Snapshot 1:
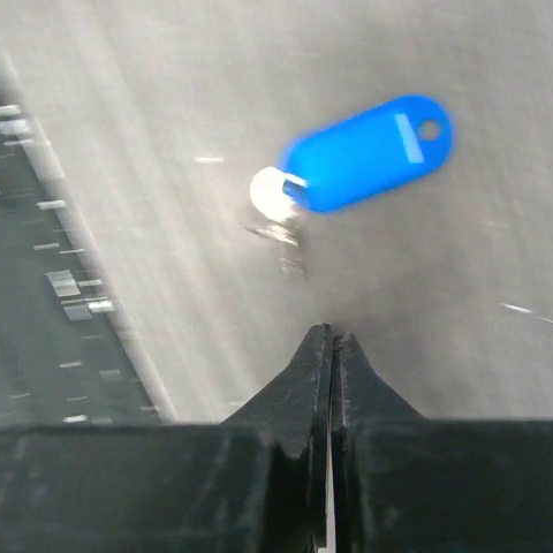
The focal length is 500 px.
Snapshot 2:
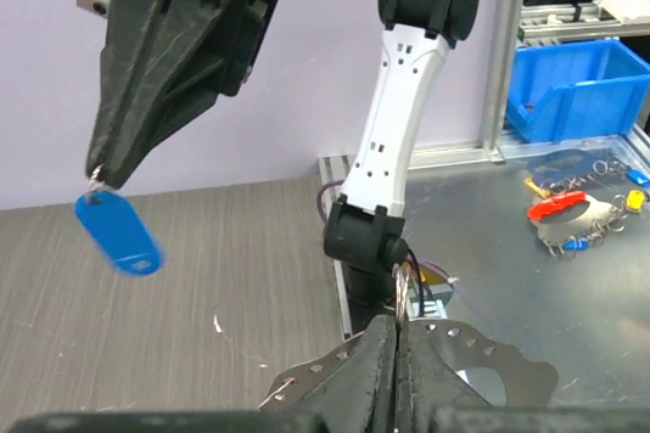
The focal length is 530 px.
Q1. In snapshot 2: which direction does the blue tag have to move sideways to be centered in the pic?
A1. right

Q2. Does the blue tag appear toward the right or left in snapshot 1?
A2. right

